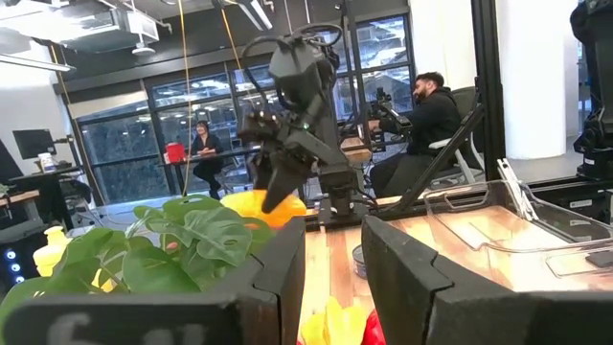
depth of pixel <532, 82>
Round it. 341 cm
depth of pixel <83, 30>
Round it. 372 cm
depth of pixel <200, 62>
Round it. 431 cm
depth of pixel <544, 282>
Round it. 33 cm
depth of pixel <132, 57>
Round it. 438 cm
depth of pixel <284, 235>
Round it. 9 cm
